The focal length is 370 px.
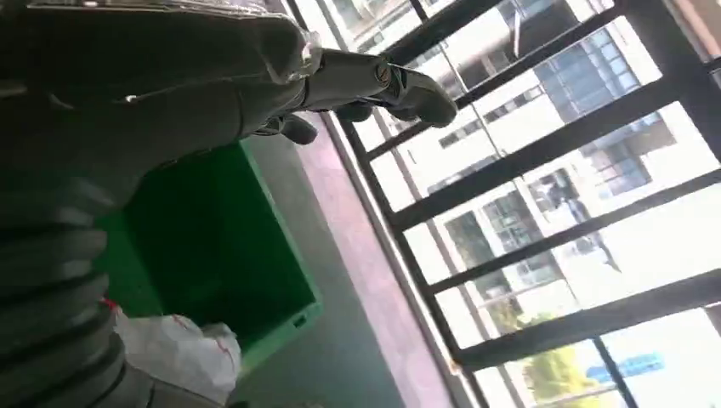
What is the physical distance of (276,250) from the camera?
425 millimetres

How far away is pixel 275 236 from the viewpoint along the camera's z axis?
16.74 inches

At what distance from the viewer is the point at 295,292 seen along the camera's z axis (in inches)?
16.42
